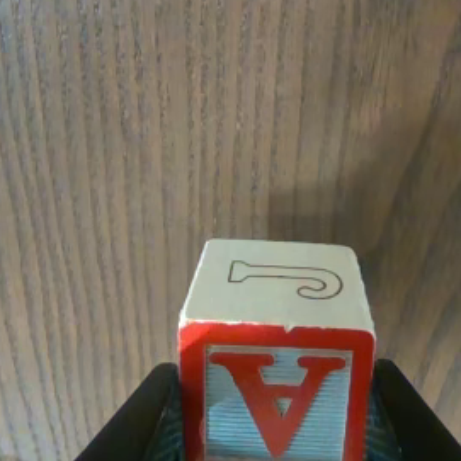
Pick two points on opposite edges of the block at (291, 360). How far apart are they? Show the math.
Actual span ≈ 2.9 cm
Opposite edges: (181, 354), (371, 365)
Apparent span = sqrt((371 - 181)^2 + (365 - 354)^2) = 190 px
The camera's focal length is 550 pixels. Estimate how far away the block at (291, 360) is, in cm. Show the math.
Depth = focal length * actual span / apparent span = 550 * 2.9 / 190 = 8.4 cm
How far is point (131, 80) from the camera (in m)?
0.112
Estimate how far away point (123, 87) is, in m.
0.112
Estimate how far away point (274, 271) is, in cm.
9.9
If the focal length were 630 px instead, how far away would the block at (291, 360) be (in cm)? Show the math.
Depth = focal length * actual span / apparent span = 630 * 2.9 / 190 = 9.6 cm
